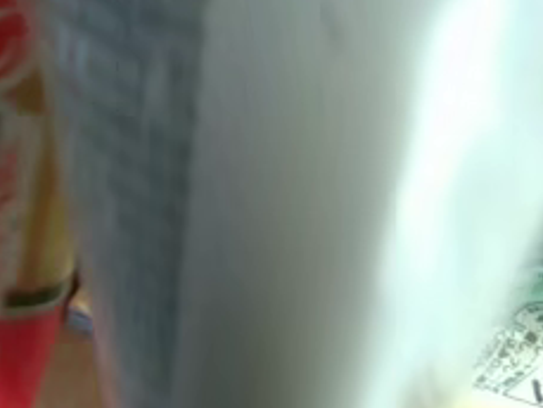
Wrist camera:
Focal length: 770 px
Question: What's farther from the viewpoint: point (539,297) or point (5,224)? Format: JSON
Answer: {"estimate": "point (539,297)"}

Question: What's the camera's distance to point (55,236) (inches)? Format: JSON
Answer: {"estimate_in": 5.4}

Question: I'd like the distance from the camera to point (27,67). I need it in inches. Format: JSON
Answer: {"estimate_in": 4.7}

